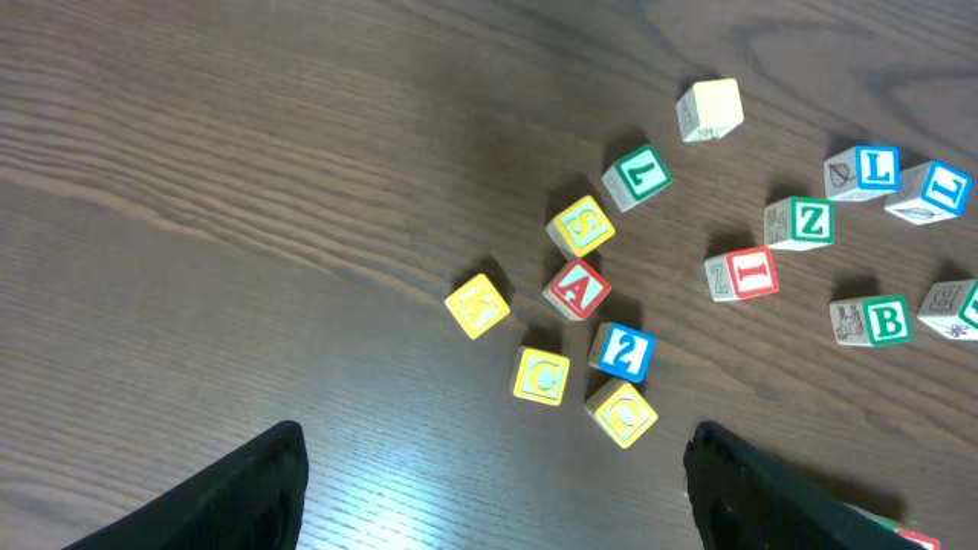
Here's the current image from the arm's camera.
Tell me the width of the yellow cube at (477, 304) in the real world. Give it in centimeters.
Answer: 3.1 cm
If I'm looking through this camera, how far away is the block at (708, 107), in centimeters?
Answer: 32.5 cm
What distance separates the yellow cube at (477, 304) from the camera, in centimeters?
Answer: 30.5 cm
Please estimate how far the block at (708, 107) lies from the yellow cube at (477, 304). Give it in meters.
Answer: 0.199 m
